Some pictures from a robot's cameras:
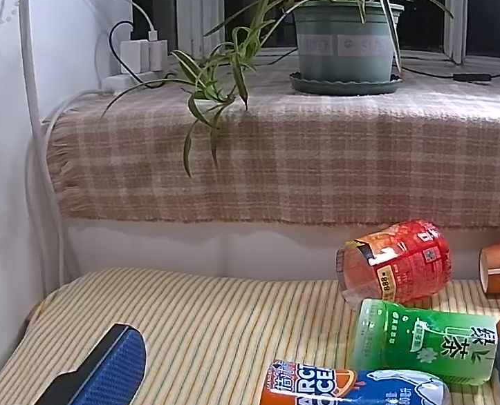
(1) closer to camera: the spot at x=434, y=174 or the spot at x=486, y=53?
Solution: the spot at x=434, y=174
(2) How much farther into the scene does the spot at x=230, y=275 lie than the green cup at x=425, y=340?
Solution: 23.1 centimetres
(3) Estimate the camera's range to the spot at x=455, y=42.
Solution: 102.6 centimetres
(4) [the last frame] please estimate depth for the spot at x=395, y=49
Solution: 52.3 centimetres
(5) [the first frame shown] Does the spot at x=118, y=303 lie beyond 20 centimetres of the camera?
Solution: yes
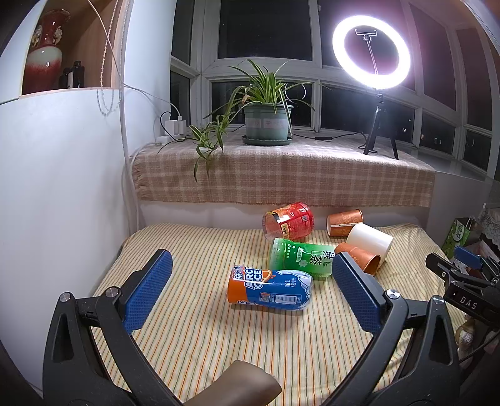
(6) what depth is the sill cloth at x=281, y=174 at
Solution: 45.3 centimetres
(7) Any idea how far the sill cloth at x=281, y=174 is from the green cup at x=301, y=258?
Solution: 21.0 centimetres
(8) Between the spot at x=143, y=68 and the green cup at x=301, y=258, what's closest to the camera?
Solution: the green cup at x=301, y=258
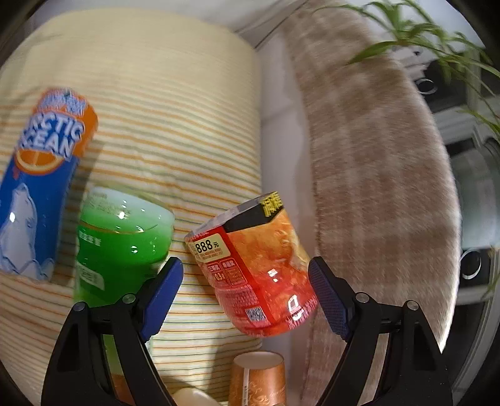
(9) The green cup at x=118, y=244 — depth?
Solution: 8.4 centimetres
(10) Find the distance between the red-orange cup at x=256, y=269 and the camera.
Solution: 12.0 centimetres
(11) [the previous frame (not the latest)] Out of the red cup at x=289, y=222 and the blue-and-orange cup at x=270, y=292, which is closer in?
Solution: the blue-and-orange cup
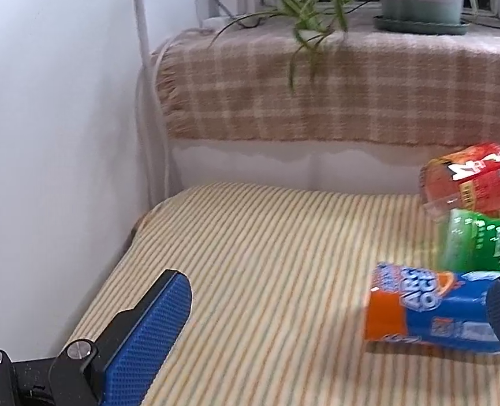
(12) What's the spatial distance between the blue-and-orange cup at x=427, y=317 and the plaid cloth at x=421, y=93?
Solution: 27.5 centimetres
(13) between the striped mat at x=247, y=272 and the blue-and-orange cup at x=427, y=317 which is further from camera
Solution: the striped mat
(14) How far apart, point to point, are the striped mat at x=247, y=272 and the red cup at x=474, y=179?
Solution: 25.4 centimetres
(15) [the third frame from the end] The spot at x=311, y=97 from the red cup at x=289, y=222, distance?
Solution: 99.0 centimetres
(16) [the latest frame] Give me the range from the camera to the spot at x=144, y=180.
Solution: 52.3 centimetres
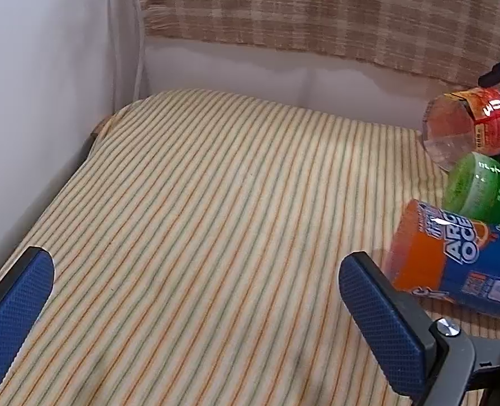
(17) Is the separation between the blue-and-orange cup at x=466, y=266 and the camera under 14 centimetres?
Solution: no
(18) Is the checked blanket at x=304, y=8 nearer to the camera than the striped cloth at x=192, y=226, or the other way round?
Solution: the striped cloth
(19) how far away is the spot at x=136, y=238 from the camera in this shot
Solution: 25.5 centimetres
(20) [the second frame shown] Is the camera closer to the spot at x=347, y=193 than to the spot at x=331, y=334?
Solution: no
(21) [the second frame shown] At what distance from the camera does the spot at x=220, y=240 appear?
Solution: 44.8 centimetres
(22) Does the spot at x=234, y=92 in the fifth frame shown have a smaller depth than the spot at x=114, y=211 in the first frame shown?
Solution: yes
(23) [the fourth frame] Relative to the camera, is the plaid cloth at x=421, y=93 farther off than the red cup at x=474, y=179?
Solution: yes
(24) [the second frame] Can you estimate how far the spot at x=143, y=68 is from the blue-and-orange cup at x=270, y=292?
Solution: 68.6 centimetres
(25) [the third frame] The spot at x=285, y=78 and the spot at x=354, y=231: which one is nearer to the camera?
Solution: the spot at x=354, y=231
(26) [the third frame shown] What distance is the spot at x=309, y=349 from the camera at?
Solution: 17.2 centimetres
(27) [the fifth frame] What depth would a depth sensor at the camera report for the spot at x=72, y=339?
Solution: 19.0 centimetres
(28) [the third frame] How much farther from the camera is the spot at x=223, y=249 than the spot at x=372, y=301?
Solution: 5.6 centimetres
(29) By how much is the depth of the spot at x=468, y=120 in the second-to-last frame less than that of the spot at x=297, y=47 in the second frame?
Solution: 53.3 centimetres
